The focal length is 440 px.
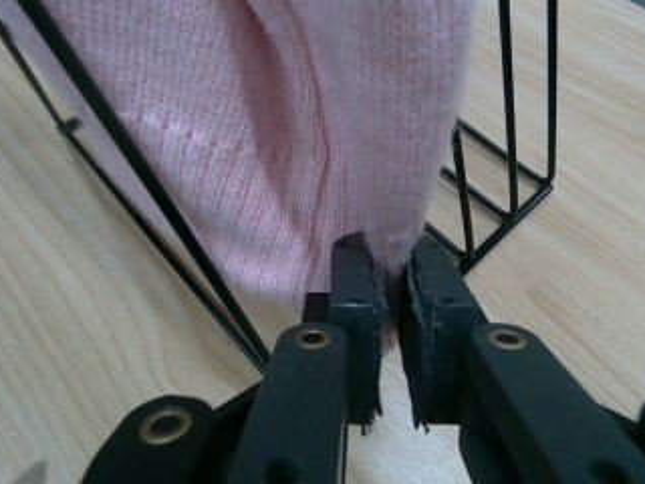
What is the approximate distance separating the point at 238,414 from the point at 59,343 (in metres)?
0.142

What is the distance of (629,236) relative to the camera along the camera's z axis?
19.7cm

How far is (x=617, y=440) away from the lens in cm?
4.7

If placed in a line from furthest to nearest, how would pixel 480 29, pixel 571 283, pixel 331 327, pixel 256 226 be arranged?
1. pixel 480 29
2. pixel 571 283
3. pixel 256 226
4. pixel 331 327

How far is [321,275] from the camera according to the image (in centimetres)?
11.8

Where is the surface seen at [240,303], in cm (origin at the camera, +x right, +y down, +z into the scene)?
(-3.3, 2.5, 18.1)

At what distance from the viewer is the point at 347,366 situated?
0.214 feet

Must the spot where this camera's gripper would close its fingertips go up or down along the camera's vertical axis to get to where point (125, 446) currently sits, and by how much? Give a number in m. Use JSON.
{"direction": "down", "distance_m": 0.018}

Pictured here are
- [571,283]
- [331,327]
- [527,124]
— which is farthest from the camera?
[527,124]

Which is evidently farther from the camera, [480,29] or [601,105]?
[480,29]

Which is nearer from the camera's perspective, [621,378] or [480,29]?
[621,378]

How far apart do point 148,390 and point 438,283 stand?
129 millimetres

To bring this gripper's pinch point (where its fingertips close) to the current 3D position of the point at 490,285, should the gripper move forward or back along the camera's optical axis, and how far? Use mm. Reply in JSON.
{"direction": "forward", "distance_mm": 73}

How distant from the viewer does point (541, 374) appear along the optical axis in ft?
0.193

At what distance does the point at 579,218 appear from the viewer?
0.202m

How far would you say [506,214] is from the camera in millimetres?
199

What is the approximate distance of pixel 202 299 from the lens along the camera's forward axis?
180 millimetres

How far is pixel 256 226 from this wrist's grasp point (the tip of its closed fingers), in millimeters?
34

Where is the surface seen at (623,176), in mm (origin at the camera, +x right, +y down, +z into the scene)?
(154, -34, 214)

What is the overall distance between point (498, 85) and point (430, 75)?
212 millimetres

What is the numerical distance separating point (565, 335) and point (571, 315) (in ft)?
0.033

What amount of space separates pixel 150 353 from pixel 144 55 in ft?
0.399

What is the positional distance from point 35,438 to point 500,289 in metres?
0.184

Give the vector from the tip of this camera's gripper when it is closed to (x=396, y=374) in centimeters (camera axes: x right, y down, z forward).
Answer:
(1.3, 4.4, 5.5)

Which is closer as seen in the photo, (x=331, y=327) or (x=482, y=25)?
(x=331, y=327)

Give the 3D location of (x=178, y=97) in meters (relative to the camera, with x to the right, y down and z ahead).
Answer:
(-0.029, -0.029, 0.091)

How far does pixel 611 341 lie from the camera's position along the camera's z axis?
0.171 m
